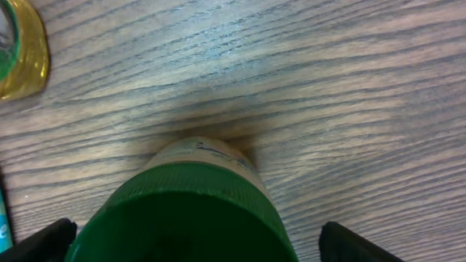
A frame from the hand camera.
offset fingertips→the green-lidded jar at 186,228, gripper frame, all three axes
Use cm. Left 0.4 centimetres / up 2.3 centimetres / back 2.1 centimetres.
